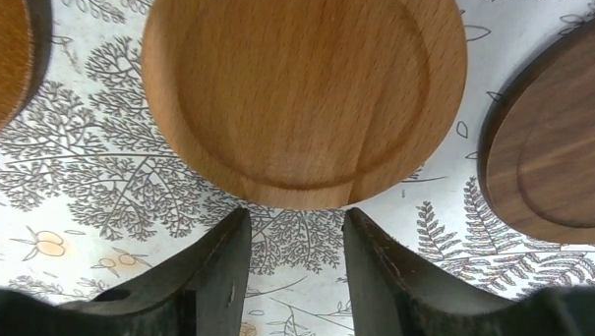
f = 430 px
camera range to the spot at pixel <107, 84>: 12.6 centimetres.
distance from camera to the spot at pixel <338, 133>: 12.9 centimetres.
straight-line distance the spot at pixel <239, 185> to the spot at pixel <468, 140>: 7.7 centimetres.
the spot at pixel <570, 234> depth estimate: 15.4 centimetres.
